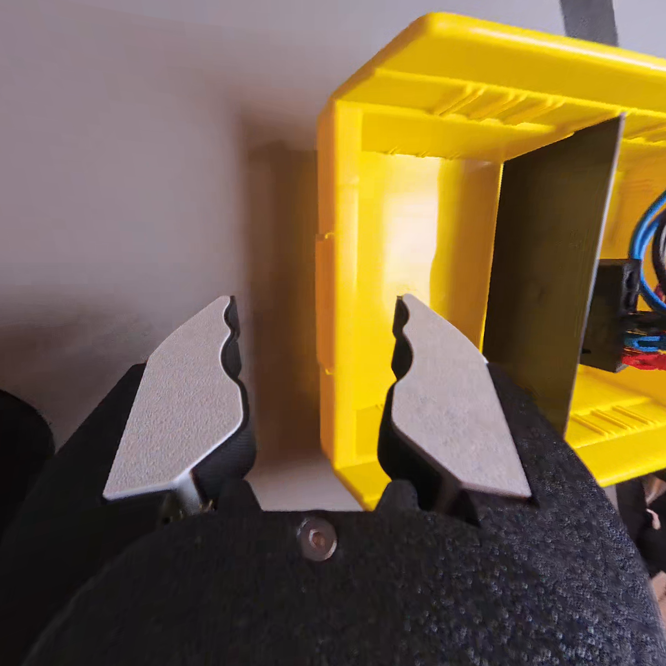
The camera is separated from the yellow bin at <512, 58> by 4.6 inches.
From the lens, the point at <404, 305> is about 4.6 inches away.
The distance between the lens and the point at <464, 430> is 2.9 inches.
